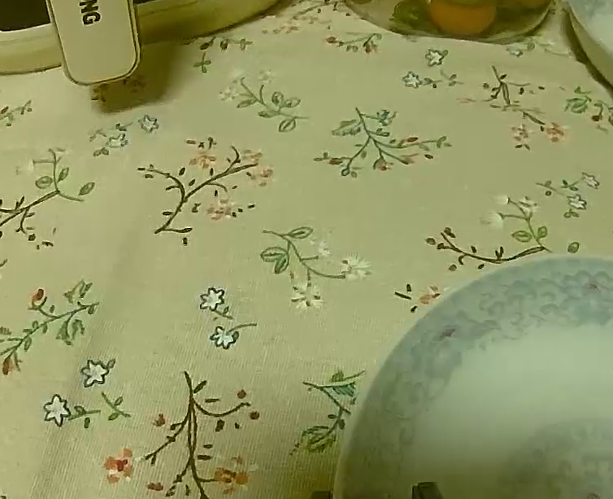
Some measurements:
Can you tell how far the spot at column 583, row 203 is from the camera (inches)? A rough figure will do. I'd estimate 10 in.
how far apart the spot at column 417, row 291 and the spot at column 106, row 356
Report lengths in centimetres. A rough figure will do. 11 cm or so.
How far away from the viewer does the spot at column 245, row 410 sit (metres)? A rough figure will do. Roughly 0.19 m.
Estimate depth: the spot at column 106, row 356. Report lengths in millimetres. Roughly 199 mm from the viewpoint.
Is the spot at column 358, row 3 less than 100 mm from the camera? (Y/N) N.
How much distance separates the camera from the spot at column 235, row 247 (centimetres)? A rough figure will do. Looks like 23 cm.
